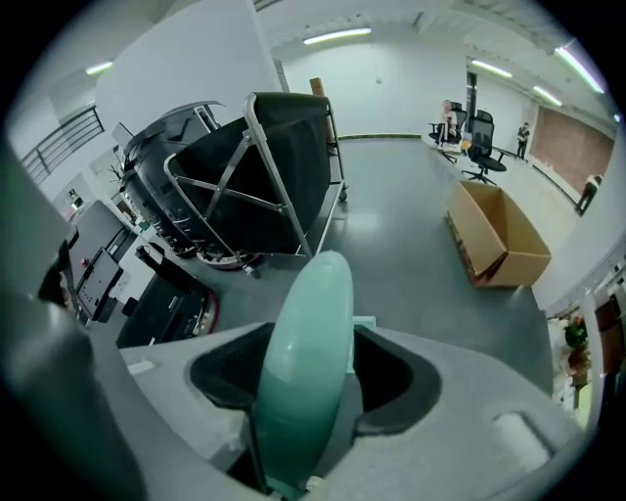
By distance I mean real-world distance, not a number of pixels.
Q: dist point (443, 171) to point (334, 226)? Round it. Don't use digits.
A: sixty-seven inches
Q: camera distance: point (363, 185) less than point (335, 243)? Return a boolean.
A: false
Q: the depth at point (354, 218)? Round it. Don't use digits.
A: forty-three inches
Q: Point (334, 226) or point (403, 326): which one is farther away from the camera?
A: point (334, 226)
